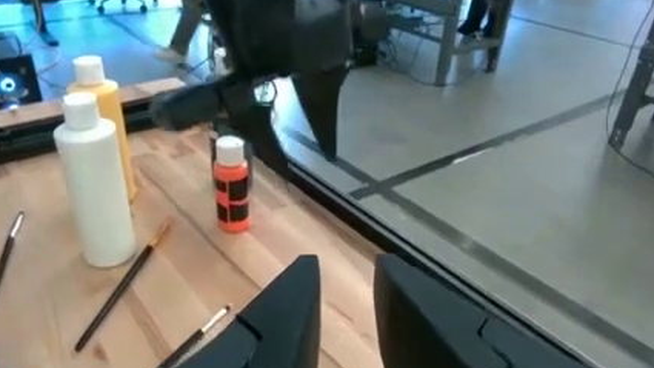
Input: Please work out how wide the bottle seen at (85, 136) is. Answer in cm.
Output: roughly 4.7 centimeters
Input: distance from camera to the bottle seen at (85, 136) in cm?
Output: 40.9 centimeters, roughly.
